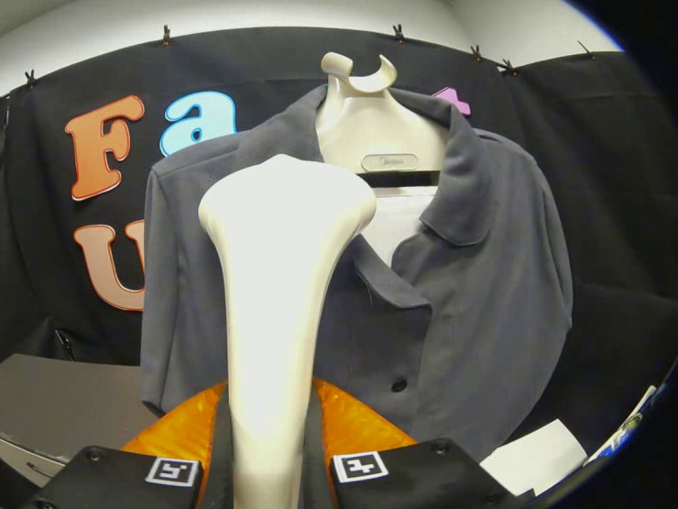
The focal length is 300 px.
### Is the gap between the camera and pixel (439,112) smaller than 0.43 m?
Yes

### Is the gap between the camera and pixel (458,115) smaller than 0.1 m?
No

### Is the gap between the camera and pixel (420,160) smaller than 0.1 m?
No

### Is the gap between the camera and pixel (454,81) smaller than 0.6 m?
No

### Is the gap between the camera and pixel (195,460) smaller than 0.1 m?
Yes

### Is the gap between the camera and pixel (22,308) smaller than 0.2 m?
No

